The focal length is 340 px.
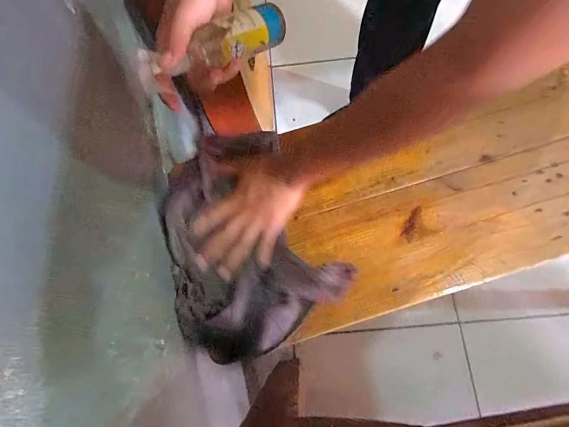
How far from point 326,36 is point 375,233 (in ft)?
3.69

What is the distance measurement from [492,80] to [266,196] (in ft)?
0.94

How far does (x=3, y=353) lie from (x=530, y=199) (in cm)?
58.8

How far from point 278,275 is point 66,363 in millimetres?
274

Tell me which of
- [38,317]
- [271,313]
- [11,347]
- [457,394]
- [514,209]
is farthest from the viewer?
[457,394]

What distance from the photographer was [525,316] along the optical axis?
2.760 feet

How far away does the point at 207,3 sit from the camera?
35.1cm

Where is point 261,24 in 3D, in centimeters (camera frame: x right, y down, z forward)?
(-2.6, -21.7, 39.2)

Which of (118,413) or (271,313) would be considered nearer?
(118,413)

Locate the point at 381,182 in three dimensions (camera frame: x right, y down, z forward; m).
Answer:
(0.144, -0.046, 0.505)

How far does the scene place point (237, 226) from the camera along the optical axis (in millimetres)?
474

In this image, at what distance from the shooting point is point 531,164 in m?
0.51

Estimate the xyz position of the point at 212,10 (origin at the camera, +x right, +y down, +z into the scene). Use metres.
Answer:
(-0.075, -0.213, 0.358)

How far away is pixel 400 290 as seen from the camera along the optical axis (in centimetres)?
45.4

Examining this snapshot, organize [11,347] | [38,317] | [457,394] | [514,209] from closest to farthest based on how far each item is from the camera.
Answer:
1. [11,347]
2. [38,317]
3. [514,209]
4. [457,394]

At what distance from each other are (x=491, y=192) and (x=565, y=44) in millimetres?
294

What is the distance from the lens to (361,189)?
0.51 metres

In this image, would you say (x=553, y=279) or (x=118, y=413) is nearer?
(x=118, y=413)

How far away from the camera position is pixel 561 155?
1.648 feet

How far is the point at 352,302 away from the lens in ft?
1.47

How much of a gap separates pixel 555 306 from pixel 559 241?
0.51 m

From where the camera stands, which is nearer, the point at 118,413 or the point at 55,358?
the point at 55,358

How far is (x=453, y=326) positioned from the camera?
83.7 centimetres
